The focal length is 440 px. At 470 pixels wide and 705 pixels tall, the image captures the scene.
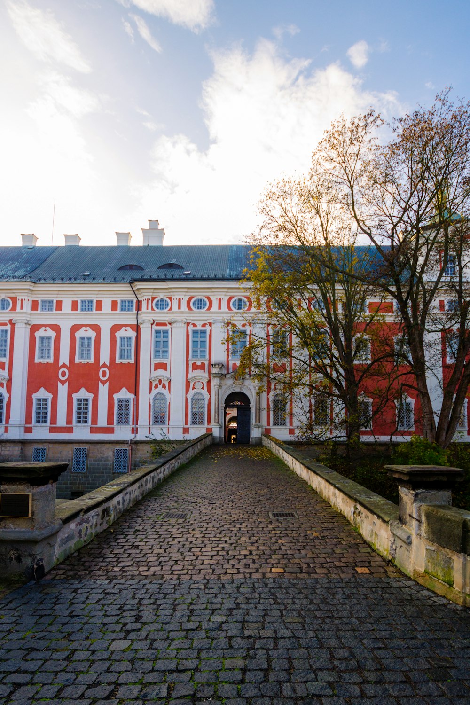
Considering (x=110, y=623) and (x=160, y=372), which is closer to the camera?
(x=110, y=623)

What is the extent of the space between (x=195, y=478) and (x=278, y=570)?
7.05 metres

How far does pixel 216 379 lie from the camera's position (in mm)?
27859

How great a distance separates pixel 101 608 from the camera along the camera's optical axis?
149 inches

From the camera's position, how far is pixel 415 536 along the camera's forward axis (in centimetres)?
446

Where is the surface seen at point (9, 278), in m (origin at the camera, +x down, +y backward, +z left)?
(-5.01, -29.89, 15.34)

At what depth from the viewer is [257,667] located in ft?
9.52

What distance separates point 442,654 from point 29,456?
28931mm

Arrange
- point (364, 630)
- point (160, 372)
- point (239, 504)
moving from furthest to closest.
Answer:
point (160, 372), point (239, 504), point (364, 630)

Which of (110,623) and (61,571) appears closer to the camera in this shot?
(110,623)

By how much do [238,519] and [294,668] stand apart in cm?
432

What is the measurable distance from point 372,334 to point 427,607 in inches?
500

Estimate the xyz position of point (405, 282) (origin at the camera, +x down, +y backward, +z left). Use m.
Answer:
(-2.19, -13.69, -5.33)

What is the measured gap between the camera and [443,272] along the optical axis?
12.9 m

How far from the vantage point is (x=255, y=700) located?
2.58 meters

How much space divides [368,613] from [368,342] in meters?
13.1

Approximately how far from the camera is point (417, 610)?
379 cm

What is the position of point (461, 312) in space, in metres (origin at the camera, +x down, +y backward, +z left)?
(-1.09, -11.95, -6.17)

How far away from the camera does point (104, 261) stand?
1284 inches

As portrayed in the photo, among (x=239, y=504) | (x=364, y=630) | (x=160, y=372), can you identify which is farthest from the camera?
(x=160, y=372)

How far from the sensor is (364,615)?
12.1ft

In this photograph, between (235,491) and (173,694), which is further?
(235,491)

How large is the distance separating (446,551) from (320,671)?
5.96 ft
